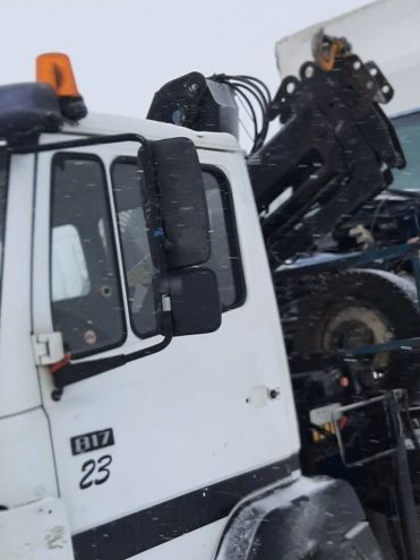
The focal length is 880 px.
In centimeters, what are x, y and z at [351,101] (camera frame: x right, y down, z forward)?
(65, -82, 400)

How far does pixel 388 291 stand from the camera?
454 cm

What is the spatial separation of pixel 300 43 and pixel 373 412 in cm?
409

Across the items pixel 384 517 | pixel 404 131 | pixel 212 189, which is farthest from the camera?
pixel 404 131

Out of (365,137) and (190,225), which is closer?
(190,225)

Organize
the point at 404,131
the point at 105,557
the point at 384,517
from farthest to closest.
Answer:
1. the point at 404,131
2. the point at 384,517
3. the point at 105,557

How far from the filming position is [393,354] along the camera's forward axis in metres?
4.49

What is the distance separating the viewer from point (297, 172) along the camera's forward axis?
413cm

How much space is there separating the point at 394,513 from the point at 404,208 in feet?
5.66

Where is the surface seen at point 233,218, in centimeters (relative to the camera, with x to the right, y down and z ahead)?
(10, -25, 358)

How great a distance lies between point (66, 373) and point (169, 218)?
608mm

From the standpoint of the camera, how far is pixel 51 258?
9.07ft

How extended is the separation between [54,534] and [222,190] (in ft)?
5.20

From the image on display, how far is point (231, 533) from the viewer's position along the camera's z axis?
319 cm

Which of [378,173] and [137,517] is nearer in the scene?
[137,517]

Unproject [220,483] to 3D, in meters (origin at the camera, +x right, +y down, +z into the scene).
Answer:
(0.04, 0.75, 3.24)

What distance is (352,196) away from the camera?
418 centimetres

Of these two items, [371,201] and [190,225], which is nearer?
[190,225]

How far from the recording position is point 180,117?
4.27 metres

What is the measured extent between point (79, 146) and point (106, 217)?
0.80ft

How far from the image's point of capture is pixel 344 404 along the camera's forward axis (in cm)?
426

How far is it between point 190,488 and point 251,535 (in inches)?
11.5

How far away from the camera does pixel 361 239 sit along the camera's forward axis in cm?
473
